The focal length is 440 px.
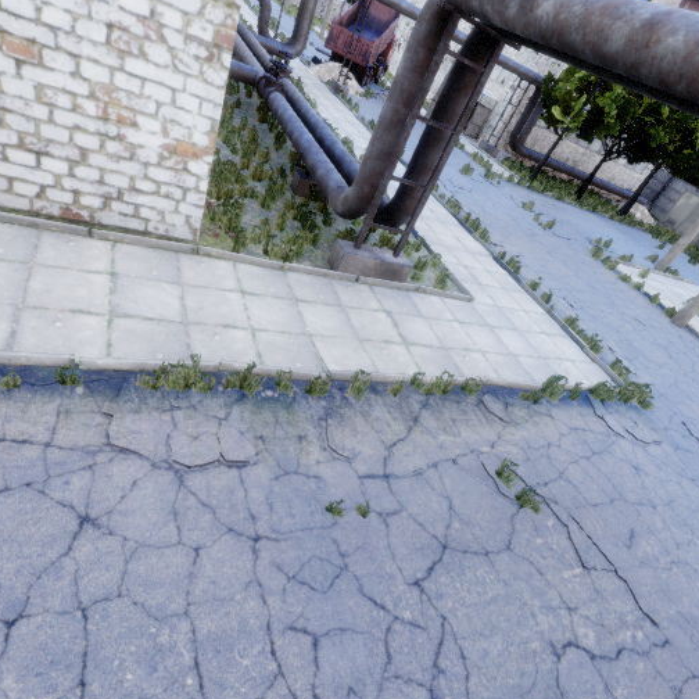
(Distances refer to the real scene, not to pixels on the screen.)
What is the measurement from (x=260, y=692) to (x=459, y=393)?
564 centimetres

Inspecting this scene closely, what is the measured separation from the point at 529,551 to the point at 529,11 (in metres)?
6.76

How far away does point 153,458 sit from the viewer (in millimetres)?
4744

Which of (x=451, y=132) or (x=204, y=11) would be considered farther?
(x=451, y=132)

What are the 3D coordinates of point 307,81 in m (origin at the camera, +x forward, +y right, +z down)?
(27.00, -2.48, -15.63)

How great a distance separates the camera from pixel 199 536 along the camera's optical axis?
429cm

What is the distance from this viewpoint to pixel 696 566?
268 inches

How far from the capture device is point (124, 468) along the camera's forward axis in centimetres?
454

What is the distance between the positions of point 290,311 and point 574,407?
6.20 meters

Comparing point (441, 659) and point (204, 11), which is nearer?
point (441, 659)

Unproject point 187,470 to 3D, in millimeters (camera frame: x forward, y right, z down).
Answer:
(4794, -1773, 1344)

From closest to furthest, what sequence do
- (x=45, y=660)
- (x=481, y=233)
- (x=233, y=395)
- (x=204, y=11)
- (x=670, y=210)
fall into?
(x=45, y=660) < (x=233, y=395) < (x=204, y=11) < (x=481, y=233) < (x=670, y=210)

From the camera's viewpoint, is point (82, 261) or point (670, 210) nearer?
point (82, 261)

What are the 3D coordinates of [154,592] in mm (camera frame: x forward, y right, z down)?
(3769, -1710, 2144)

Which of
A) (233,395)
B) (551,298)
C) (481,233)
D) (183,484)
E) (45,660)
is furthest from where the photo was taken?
(481,233)

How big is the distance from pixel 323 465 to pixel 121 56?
20.6ft

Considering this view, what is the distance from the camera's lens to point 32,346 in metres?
5.29

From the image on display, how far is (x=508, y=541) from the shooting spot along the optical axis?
5.74 metres

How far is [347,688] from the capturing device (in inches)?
147

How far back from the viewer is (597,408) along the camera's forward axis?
31.0 ft

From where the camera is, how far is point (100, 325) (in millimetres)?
5963

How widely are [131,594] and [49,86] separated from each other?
673 cm

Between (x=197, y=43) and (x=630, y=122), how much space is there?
3289cm
